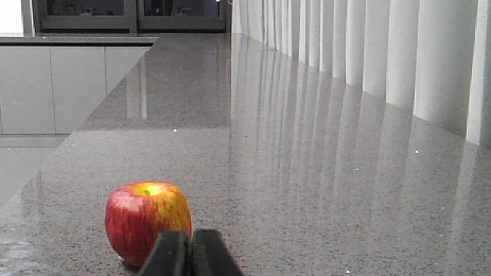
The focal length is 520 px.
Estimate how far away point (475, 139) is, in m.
0.882
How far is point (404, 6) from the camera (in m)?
1.139
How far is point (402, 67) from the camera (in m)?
1.176
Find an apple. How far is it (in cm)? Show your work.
Position in the image: (142, 209)
Opposite edges: (110, 239), (183, 194)
Size in pixels = sqrt((183 - 110)^2 + (239 - 194)^2) = 86 px
Physical size: about 7.0 cm
Distance = focal length * physical size / size in pixels = 520 * 7.0 / 86 = 42.3 cm
